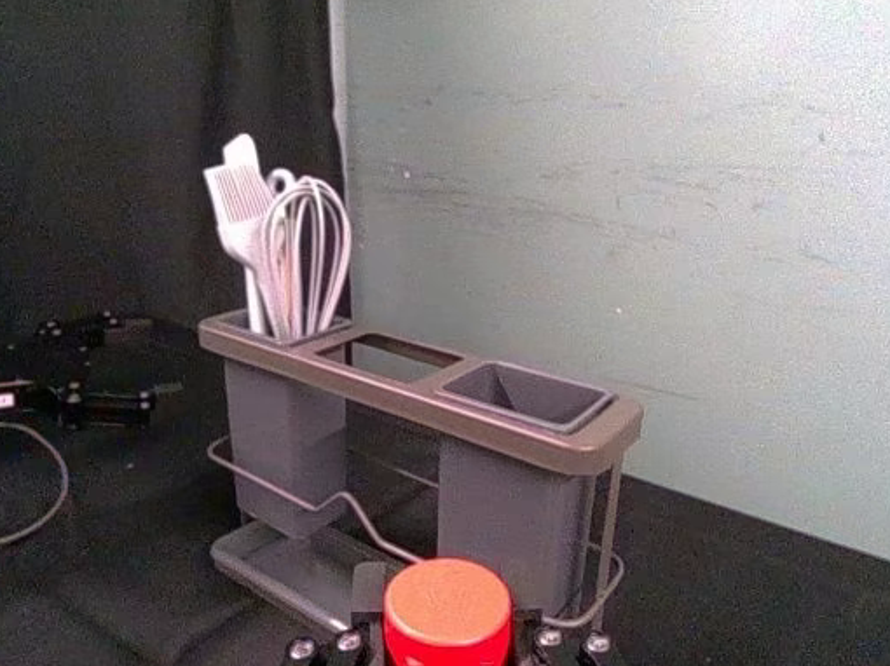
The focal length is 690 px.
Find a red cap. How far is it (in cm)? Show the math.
Position in the image: (449, 607)
Opposite edges: (384, 639), (510, 639)
Size in the image = 510 - 384 = 126 px
True size ≈ 2.5 cm
Depth = focal length × true size / size in the image = 690 × 2.5 / 126 = 13.7 cm
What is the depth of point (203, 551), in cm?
45.0
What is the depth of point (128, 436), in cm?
60.2
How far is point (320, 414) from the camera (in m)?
0.378
